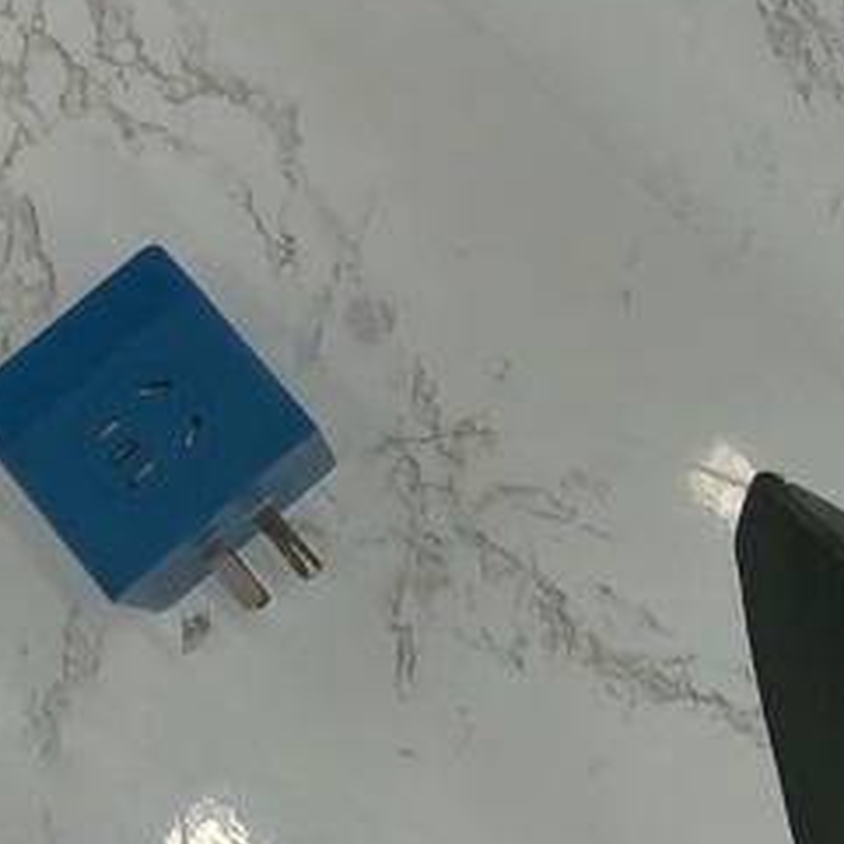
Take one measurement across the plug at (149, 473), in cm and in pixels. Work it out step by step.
True size ~ 5.9 cm
Opposite edges: (64, 545), (271, 373)
Apparent size = sqrt((271 - 64)**2 + (545 - 373)**2) = 269 px
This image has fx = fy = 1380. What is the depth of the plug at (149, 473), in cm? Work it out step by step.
Distance from the camera = focal length * true size / apparent size = 1380 * 5.9 / 269 = 30.3 cm
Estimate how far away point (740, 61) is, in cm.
37.5
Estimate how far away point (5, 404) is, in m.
0.307
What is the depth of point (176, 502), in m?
0.299
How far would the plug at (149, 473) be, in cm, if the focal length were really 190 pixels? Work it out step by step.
Distance from the camera = focal length * true size / apparent size = 190 * 5.9 / 269 = 4.2 cm
